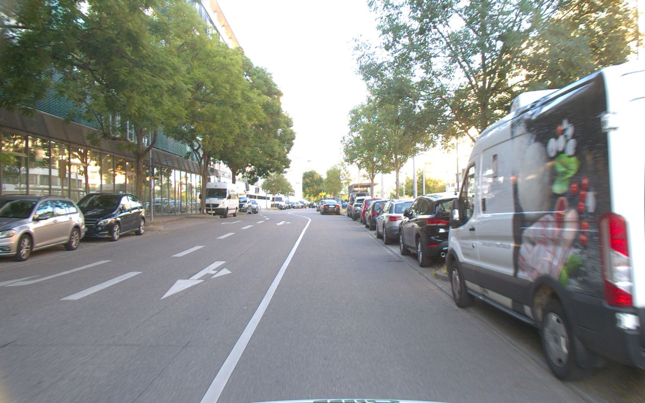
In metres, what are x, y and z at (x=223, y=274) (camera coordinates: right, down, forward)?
(-2.13, 1.49, 11.09)

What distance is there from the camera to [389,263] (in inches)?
522

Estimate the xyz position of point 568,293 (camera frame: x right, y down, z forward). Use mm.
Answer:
(1990, 752, 4479)

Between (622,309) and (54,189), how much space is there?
80.7ft

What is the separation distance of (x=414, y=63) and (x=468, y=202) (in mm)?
3397

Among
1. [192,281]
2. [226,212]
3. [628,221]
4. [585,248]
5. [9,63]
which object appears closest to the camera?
[628,221]

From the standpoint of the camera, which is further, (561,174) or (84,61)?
(84,61)

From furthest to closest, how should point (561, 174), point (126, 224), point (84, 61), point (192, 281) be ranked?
1. point (126, 224)
2. point (84, 61)
3. point (192, 281)
4. point (561, 174)

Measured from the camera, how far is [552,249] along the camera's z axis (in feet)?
15.6

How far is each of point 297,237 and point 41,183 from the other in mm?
11605

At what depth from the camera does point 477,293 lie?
283 inches

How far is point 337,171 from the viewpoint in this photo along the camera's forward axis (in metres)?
76.4

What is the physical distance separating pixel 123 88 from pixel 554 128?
12.1 metres

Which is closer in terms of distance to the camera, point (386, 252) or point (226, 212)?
point (386, 252)

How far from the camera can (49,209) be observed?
562 inches

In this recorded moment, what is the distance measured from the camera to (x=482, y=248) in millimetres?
6718

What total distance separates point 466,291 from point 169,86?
952cm

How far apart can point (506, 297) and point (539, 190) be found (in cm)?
155

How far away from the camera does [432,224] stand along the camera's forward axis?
1191cm

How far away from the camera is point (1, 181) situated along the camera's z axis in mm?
20074

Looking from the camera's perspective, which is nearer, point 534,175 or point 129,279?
point 534,175

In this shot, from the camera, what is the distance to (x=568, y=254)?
4481mm

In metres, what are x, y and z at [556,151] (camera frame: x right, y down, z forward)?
(1.94, -0.38, 4.60)
